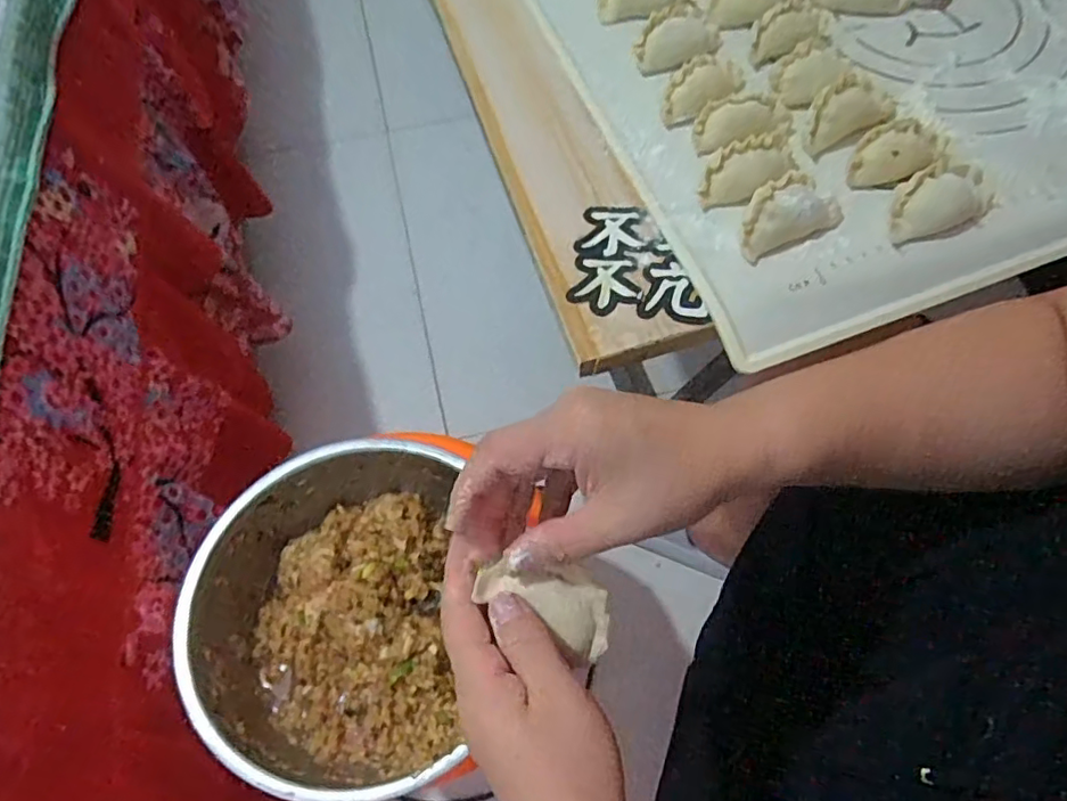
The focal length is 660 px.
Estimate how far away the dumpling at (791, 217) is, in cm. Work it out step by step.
Endpoints: (740, 248), (839, 206)
Actual size ≈ 5.6 cm
Apparent size = √((839 - 740)² + (248 - 206)²) = 108 px
Distance = focal length × actual size / apparent size = 660 × 5.6 / 108 = 34.2 cm
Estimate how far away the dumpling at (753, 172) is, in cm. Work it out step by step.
Endpoints: (699, 189), (795, 158)
Actual size ≈ 5.5 cm
Apparent size = √((795 - 699)² + (189 - 158)²) = 101 px
Distance = focal length × actual size / apparent size = 660 × 5.5 / 101 = 35.9 cm
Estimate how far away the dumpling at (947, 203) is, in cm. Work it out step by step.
Endpoints: (889, 235), (991, 190)
Actual size ≈ 5.9 cm
Apparent size = √((991 - 889)² + (235 - 190)²) = 111 px
Distance = focal length × actual size / apparent size = 660 × 5.9 / 111 = 35.1 cm
